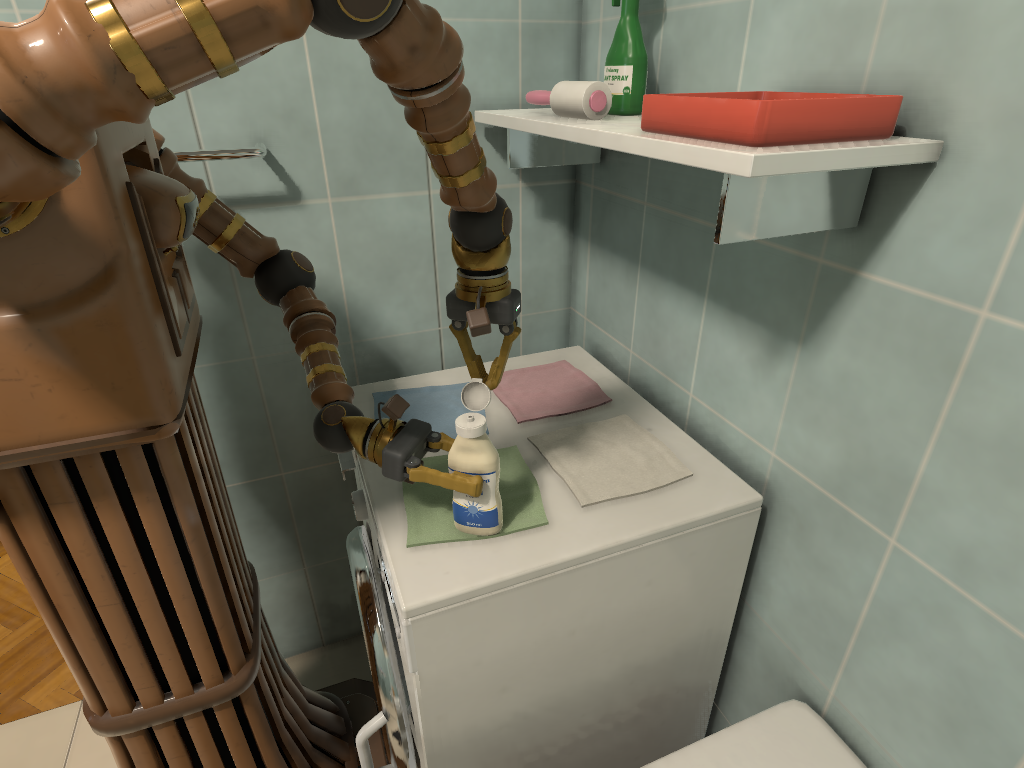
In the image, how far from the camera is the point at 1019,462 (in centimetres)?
56.6

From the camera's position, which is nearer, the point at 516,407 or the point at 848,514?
the point at 848,514

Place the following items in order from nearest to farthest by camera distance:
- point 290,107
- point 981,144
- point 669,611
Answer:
point 981,144 → point 669,611 → point 290,107

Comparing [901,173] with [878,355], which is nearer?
[901,173]

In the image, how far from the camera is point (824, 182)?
0.631m

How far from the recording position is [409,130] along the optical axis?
111.9 centimetres

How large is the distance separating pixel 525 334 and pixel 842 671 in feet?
2.985

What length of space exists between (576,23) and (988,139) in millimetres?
839

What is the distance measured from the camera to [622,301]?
1200 mm

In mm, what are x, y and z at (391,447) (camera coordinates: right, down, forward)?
(-156, 82, 749)

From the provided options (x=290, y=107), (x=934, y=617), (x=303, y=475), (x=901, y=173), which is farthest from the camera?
(x=303, y=475)

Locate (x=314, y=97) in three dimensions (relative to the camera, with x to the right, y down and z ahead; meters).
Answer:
(-0.354, -0.513, 1.037)

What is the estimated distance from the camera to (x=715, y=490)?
88.2 cm

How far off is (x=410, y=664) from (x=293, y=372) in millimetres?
720

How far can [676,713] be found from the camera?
106.6 centimetres

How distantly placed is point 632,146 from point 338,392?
0.501m

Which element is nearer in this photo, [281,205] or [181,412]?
[181,412]

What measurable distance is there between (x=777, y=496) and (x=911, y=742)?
338 millimetres

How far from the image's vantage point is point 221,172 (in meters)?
1.034

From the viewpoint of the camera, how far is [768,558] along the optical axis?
3.048 feet

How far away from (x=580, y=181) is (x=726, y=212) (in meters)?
0.727

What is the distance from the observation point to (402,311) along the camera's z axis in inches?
50.23

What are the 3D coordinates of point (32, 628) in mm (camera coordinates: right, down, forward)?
(-1398, 713, 1687)
